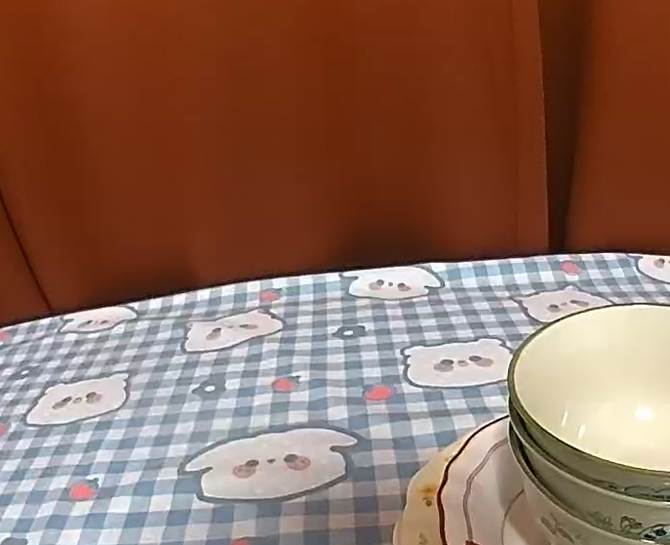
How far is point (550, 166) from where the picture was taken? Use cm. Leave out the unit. 67
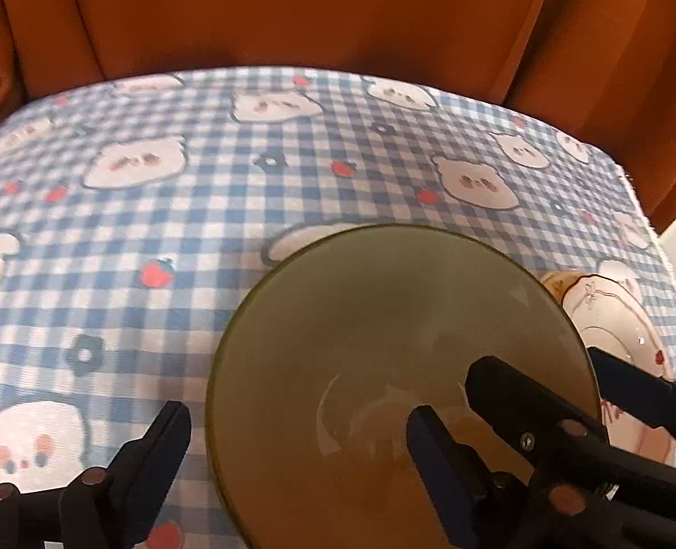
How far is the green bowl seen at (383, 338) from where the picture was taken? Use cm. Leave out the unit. 13
